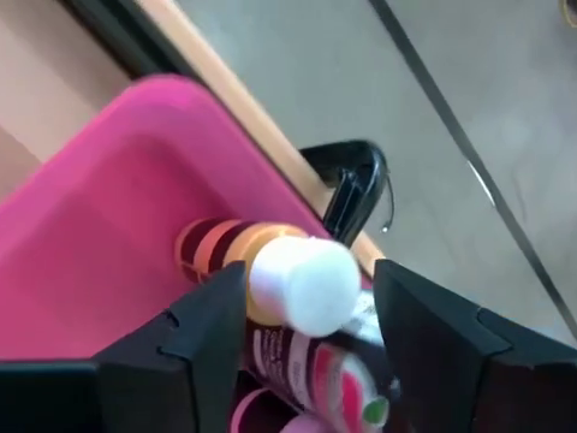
Input: I need to know which is nearer the camera, the tray at [81, 241] or the spot at pixel [462, 170].
Output: That's the tray at [81, 241].
Input: Is the spot at pixel [41, 128] set back farther from the camera than the pink-labelled bottle at [309, 367]? (Y/N)
Output: Y
Input: What's the camera depth reading for the spot at pixel [433, 359]?
Output: I'd say 0.075 metres.
Input: Would the spot at pixel [534, 209] be farther from the viewpoint than the spot at pixel [477, 310]? (Y/N)
Output: Y
Input: I'd like the distance from the camera to the spot at pixel [445, 182].
Output: Depth: 1.549 metres.
Input: Range to the spot at pixel [403, 225]?
Output: The depth is 1.434 metres.
